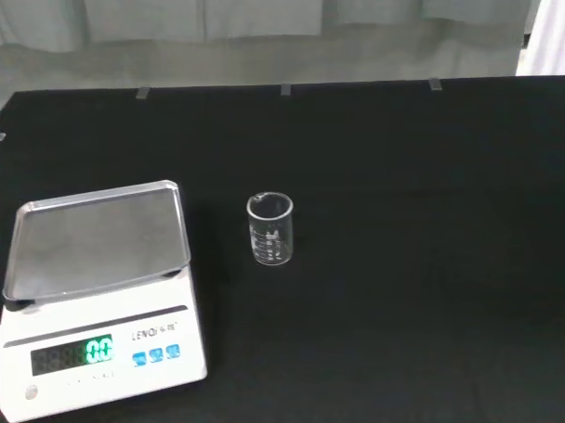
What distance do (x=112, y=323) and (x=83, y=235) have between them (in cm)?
12.7

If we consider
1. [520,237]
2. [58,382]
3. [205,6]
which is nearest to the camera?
[58,382]

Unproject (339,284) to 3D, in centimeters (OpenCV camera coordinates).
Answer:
(6.7, 8.6, 66.4)

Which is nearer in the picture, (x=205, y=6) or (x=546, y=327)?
(x=546, y=327)

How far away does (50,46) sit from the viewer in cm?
110.2

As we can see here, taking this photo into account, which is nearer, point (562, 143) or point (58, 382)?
point (58, 382)

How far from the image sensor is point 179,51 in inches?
46.69

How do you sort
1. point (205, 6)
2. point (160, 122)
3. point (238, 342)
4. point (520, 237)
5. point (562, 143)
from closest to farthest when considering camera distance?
point (238, 342) → point (520, 237) → point (562, 143) → point (160, 122) → point (205, 6)

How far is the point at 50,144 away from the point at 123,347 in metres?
0.49

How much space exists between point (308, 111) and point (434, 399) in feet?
1.85

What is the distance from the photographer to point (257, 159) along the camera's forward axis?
869 millimetres

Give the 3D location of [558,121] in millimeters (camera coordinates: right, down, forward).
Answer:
(447, -147, 923)

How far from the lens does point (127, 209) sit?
0.67 metres

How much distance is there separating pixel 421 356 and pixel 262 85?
2.068 feet

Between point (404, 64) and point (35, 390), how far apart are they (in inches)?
40.83

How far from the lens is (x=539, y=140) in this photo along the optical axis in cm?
88.2

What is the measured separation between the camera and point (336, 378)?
0.57 meters

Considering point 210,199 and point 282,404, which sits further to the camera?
point 210,199

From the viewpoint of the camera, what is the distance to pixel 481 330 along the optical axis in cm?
60.6

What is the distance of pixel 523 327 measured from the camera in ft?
1.99

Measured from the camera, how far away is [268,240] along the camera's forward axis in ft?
2.19

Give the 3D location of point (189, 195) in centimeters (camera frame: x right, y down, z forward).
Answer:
(-13.2, -2.3, 80.6)

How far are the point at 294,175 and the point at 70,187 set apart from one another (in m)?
0.32
